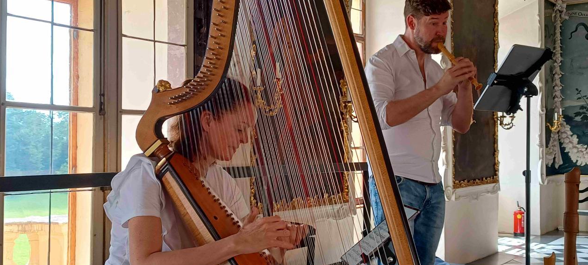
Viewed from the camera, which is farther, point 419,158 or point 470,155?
point 470,155

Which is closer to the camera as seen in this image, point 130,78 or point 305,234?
point 305,234

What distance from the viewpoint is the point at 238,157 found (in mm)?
3165

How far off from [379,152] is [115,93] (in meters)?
2.33

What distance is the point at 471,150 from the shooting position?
5.98 meters

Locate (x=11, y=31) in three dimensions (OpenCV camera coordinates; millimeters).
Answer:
(-1225, -436, 2521)

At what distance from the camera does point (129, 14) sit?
120 inches

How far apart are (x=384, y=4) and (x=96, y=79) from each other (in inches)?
149

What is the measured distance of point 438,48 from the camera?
6.58 ft

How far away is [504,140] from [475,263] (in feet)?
8.27

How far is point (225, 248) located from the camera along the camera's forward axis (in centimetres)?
119

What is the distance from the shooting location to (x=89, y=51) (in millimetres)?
2832

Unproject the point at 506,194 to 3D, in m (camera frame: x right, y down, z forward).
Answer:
(2.79, 0.81, 7.85)

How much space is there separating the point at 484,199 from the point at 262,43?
5288mm

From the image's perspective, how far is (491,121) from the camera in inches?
255

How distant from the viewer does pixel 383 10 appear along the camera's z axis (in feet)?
19.5

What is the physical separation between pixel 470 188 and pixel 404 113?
14.3 feet

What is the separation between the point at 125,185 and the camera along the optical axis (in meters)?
1.31

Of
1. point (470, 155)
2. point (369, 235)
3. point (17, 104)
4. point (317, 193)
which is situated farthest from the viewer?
point (470, 155)

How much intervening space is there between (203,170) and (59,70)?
1.56 meters

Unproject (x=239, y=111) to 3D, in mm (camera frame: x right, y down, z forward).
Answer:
(-132, -50, 1413)

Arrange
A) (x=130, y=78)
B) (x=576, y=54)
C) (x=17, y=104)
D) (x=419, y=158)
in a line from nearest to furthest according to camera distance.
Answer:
(x=419, y=158) → (x=17, y=104) → (x=130, y=78) → (x=576, y=54)
